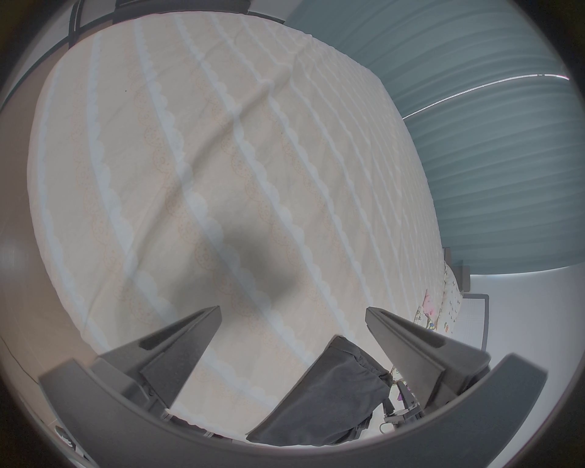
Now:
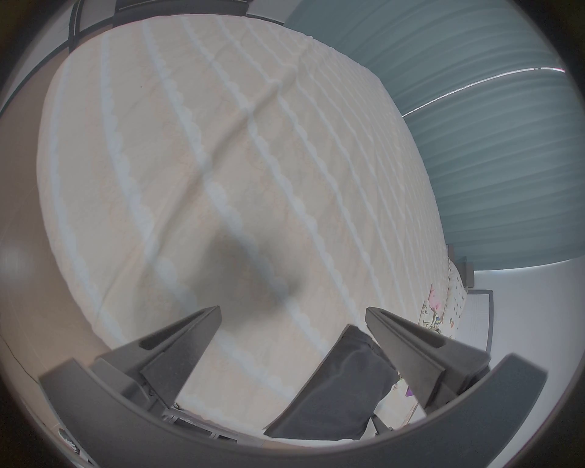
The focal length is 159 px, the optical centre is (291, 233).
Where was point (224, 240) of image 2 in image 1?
[204, 254]
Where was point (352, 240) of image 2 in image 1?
[343, 250]
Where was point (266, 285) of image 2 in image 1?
[247, 299]
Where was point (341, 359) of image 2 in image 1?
[326, 370]
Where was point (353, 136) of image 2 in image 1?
[349, 140]
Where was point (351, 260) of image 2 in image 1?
[340, 271]
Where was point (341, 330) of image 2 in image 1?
[327, 341]
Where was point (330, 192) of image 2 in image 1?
[320, 200]
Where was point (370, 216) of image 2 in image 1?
[363, 223]
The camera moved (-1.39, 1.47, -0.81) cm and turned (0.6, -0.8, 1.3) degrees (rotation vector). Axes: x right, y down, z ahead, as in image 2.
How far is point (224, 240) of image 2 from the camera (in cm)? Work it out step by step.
Same point in image 1: (204, 254)
Lens distortion: too large to triangulate
Estimated depth: about 13.8 cm
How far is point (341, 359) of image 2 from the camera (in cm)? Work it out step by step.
Same point in image 1: (326, 370)
Lens distortion: too large to triangulate
Estimated depth: about 17.8 cm
